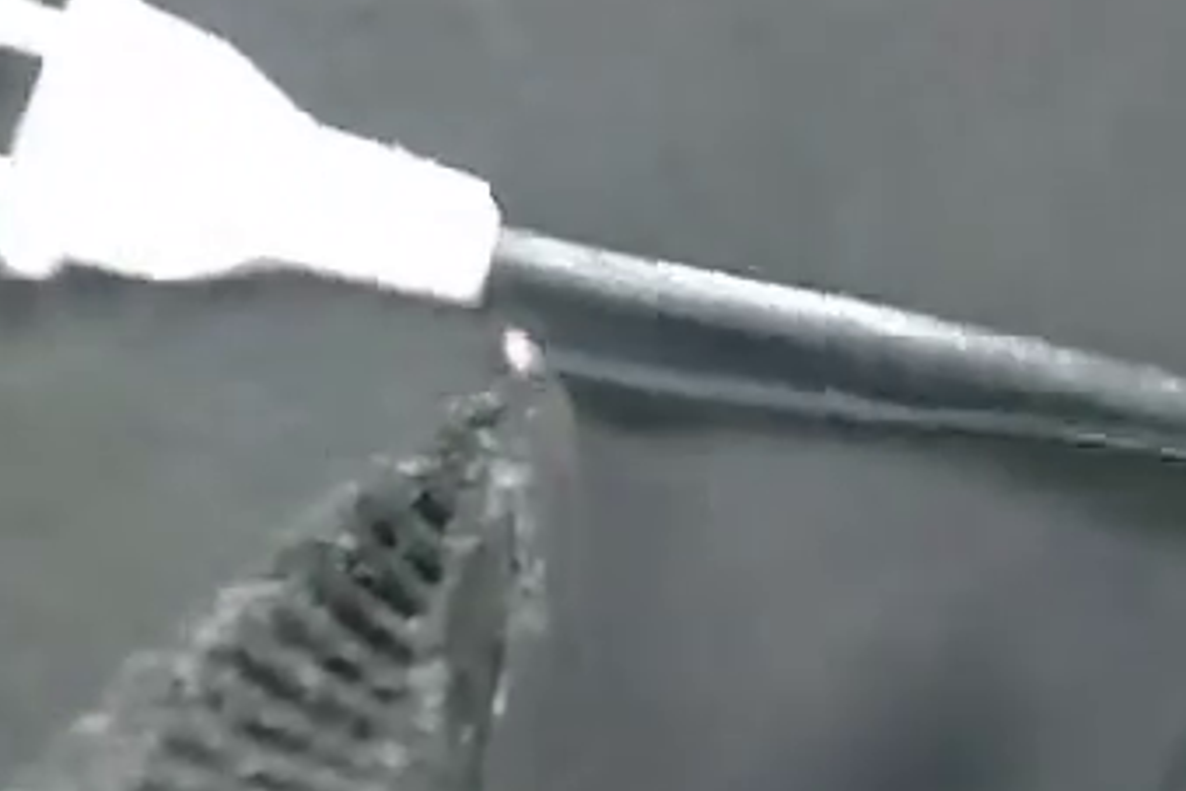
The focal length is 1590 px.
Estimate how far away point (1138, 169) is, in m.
0.170
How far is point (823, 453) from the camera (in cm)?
15.9
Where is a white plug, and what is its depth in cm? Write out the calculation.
Pixel: (159, 162)
Endpoints: (149, 278), (164, 16)
Apparent size = √((164 - 149)² + (278 - 16)²) = 262 px
True size ≈ 2.3 cm
Distance from the camera = focal length · true size / apparent size = 1590 · 2.3 / 262 = 14.0 cm
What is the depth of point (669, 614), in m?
0.154
